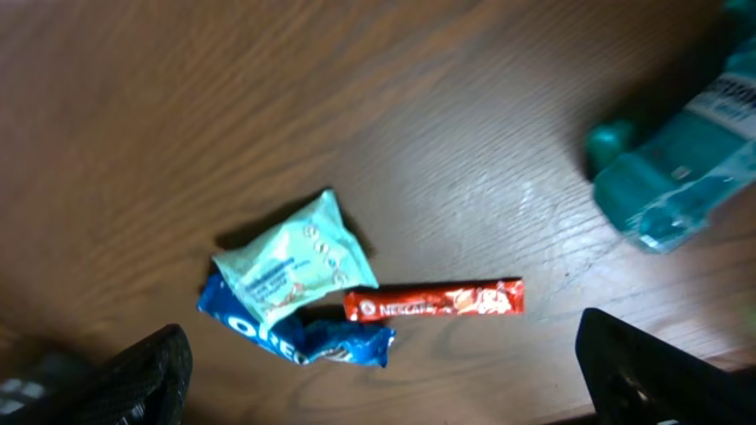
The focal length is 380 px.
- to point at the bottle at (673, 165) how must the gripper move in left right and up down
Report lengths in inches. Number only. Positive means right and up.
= (6.3, 0.3)
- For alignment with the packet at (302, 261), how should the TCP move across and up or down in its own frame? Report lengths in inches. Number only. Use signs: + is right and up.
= (-2.3, -3.7)
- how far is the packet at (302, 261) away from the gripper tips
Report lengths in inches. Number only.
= 8.7
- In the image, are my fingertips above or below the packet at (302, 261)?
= below
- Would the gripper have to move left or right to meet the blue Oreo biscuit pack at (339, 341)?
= left
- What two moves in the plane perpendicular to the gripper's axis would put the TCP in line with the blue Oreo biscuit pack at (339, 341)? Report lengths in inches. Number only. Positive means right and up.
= (-1.3, -7.1)
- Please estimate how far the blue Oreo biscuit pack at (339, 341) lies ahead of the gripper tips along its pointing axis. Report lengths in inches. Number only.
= 7.6
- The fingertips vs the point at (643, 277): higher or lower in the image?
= lower
